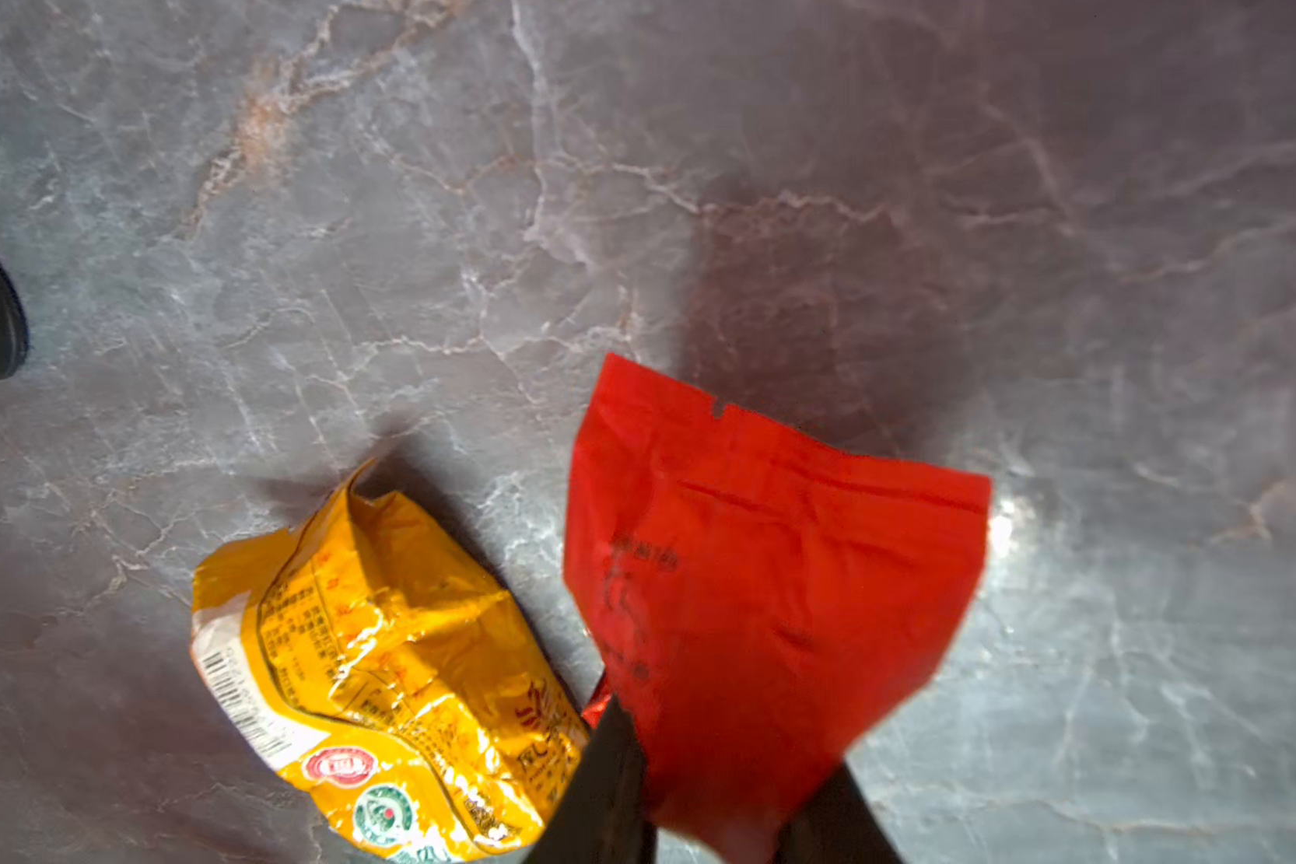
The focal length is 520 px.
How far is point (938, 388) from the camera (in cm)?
9.2
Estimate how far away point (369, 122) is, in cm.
10.1
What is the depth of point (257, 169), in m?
0.110
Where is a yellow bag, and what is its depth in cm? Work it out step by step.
Pixel: (369, 658)
Edges: (289, 783), (490, 577)
Span in pixels = √((490 − 289)² + (783 − 577)²) = 288 px
Actual span ≈ 6.5 cm
Distance = focal length × actual span ÷ span in pixels = 520 × 6.5 ÷ 288 = 11.7 cm
